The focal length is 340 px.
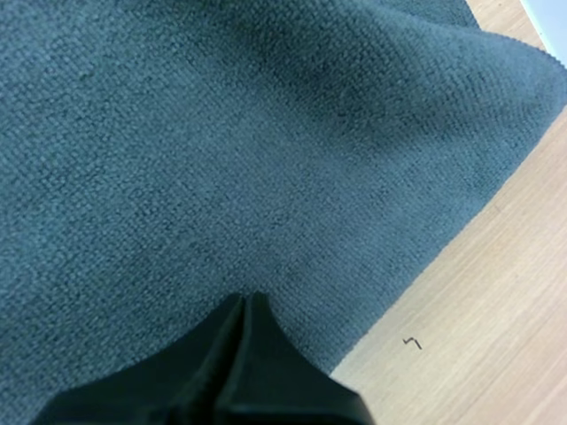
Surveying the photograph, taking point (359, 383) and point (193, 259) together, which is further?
point (359, 383)

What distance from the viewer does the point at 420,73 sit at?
119 millimetres

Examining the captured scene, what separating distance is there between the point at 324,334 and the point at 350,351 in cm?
2.0

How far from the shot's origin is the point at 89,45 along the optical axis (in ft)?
0.34

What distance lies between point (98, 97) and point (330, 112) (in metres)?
0.07

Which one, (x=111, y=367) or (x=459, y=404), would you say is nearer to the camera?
(x=111, y=367)

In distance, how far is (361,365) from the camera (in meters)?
0.13

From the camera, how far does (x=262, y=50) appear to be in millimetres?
115

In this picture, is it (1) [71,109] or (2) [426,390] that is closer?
(1) [71,109]

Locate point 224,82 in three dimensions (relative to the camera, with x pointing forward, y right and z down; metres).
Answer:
(0.115, -0.021, -0.045)

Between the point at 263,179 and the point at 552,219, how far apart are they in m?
0.14

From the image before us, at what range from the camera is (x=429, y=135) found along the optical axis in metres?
0.13

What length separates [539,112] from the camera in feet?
0.45

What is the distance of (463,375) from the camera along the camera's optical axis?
0.479ft

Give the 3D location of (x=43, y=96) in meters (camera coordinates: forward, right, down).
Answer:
(0.101, -0.072, -0.035)

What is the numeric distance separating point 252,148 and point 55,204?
0.06 m

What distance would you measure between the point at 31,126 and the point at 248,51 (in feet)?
0.23

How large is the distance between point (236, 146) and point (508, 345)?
0.15 metres

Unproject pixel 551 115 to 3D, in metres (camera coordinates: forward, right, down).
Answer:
(0.139, 0.108, -0.041)

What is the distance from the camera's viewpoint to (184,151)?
0.363 ft

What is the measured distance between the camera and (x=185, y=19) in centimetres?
11.2
